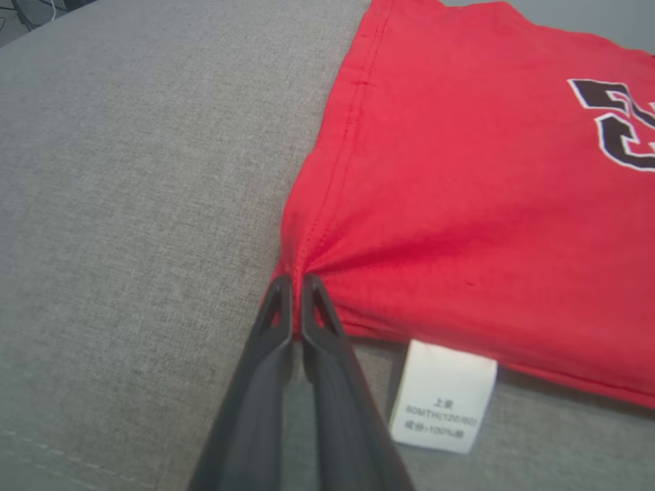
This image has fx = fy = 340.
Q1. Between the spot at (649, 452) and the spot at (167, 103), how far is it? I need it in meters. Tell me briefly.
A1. Best guess: 0.247 meters.

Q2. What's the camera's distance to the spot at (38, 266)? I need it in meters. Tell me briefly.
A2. Roughly 0.119 meters from the viewpoint.

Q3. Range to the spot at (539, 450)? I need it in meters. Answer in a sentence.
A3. I'd say 0.109 meters.

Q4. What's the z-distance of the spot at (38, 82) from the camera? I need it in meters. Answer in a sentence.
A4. It's roughly 0.179 meters from the lens.

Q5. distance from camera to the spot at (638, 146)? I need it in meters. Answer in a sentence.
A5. Its depth is about 0.177 meters.

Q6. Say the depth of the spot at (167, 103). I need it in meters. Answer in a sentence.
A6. Its depth is about 0.171 meters.

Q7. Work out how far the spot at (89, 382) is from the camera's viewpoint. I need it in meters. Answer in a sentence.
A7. The spot at (89, 382) sits about 0.105 meters away.

